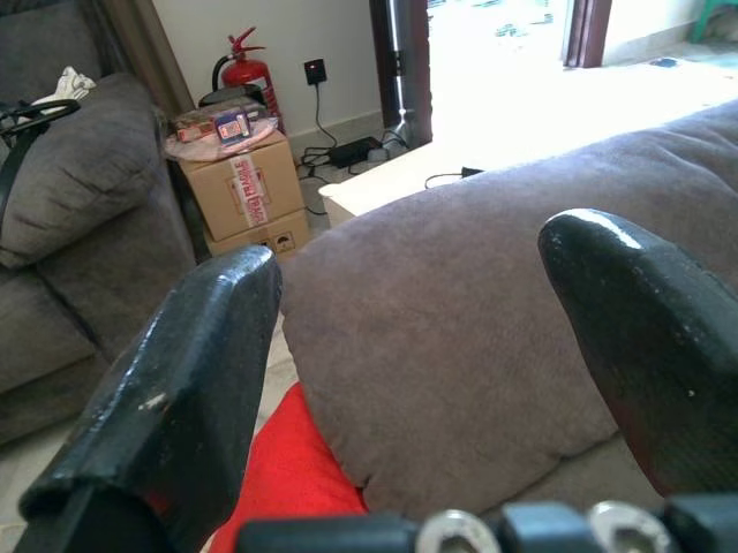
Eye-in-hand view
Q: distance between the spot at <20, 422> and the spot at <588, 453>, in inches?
Around 39.5 inches, point to point.
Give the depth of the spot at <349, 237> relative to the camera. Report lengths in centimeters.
That's 41.8 centimeters.
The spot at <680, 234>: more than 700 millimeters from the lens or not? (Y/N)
N
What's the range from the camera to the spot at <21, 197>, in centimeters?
69.5 centimeters, roughly.
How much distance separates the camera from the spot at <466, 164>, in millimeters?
Maybe 932 millimeters.
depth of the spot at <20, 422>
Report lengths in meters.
0.899 meters from the camera.
